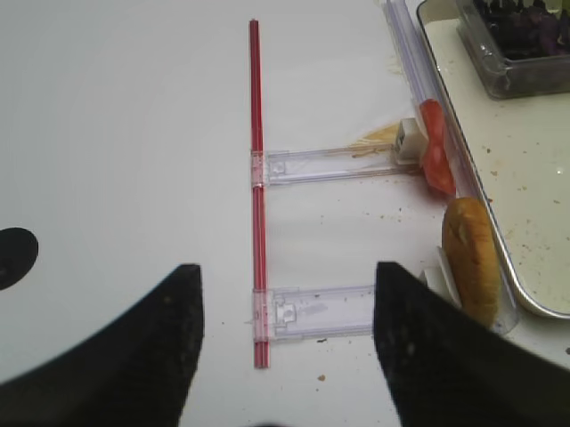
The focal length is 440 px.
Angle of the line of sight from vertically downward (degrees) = 31°
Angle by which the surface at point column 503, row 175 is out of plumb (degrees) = 89°
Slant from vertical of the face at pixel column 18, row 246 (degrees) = 90°
